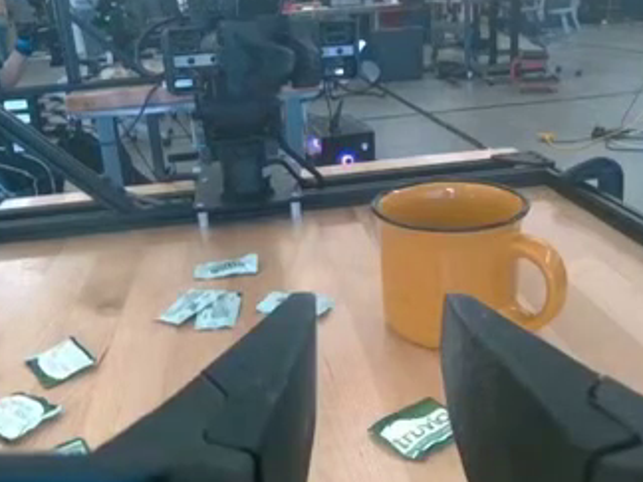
* **point (594, 415) distance from viewpoint:** 6.7 centimetres
* **depth at point (604, 244):** 61.3 centimetres
* **range to point (50, 346):** 50.4 centimetres
* **depth order point (604, 16) vs point (352, 298) - farther:** point (604, 16)
